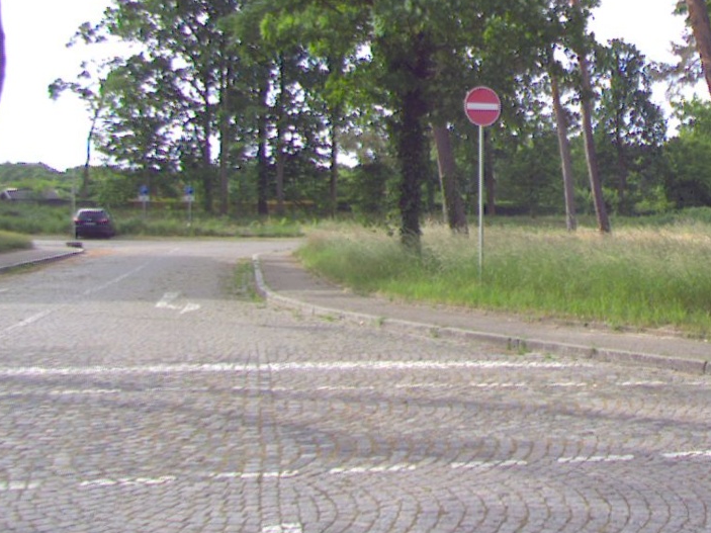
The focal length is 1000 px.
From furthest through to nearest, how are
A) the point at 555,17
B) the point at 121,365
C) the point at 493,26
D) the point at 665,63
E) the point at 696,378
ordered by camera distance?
the point at 665,63 → the point at 493,26 → the point at 555,17 → the point at 121,365 → the point at 696,378

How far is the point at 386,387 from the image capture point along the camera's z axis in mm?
8970

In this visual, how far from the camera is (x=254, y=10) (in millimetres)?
20810

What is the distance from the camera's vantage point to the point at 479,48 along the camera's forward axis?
2051 cm

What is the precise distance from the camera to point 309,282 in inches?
829

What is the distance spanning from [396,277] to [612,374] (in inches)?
341

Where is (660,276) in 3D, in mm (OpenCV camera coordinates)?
(3957, 138, 12605)

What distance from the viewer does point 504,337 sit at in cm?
1229

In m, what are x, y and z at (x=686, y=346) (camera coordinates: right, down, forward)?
(3.73, 0.89, 10.94)

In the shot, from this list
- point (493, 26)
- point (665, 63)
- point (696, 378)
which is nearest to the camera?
point (696, 378)

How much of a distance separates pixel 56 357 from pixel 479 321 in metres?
5.34

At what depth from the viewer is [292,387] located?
356 inches

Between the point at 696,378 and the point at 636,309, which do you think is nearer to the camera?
the point at 696,378

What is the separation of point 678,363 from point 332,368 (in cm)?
365

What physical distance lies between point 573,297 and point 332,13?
292 inches

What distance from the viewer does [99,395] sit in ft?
28.4

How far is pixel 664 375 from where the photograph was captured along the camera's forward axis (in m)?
9.68

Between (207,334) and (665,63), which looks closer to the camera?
(207,334)

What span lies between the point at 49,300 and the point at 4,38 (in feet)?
65.1

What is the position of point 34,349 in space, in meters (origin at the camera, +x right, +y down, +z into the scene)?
(-3.36, 0.84, 11.69)

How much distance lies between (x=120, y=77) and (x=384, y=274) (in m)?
69.4

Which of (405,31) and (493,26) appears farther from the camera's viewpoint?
(493,26)

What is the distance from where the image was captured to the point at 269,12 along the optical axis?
17.7 meters
